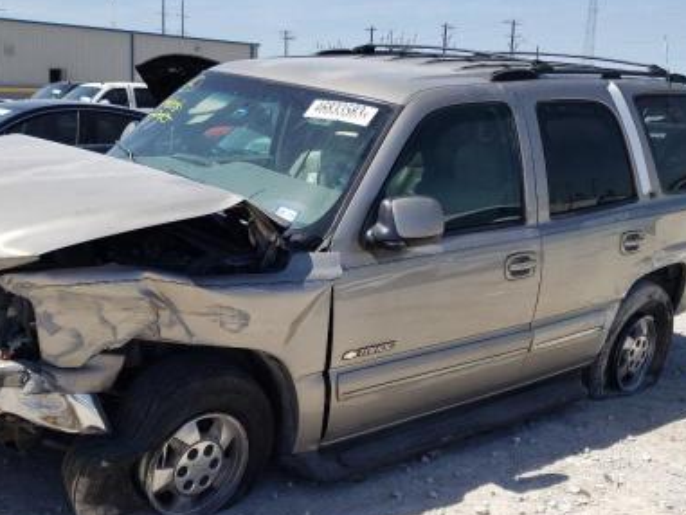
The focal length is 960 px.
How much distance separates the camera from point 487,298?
4680 mm

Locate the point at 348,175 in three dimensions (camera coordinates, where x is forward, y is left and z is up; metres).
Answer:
(4.20, -0.02, 0.36)

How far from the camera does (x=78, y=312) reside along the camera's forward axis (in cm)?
334

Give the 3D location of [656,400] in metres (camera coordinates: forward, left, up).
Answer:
(6.20, -1.99, -0.91)

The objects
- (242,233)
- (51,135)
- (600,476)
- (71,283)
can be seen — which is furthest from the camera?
(51,135)

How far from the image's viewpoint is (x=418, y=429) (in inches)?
184

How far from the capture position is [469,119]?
466cm

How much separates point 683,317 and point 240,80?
207 inches

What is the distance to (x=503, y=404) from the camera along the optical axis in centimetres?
521

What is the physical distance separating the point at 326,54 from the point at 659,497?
3.08 meters

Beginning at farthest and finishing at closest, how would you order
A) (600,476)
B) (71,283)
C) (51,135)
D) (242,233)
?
(51,135) > (600,476) > (242,233) > (71,283)

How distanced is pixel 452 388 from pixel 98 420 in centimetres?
197

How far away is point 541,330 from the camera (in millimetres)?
5129

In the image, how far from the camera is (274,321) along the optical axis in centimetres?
383

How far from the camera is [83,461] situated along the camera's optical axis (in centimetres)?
359

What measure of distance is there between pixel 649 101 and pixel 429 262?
2.40 metres

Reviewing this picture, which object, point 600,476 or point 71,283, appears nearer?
point 71,283

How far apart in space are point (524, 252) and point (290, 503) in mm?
1696

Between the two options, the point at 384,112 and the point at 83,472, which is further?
the point at 384,112

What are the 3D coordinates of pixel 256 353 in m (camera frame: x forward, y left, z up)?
(3.94, 0.36, -0.40)

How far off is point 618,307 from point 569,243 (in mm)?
867

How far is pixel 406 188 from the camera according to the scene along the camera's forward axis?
4313 mm

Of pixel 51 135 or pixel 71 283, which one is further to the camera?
pixel 51 135
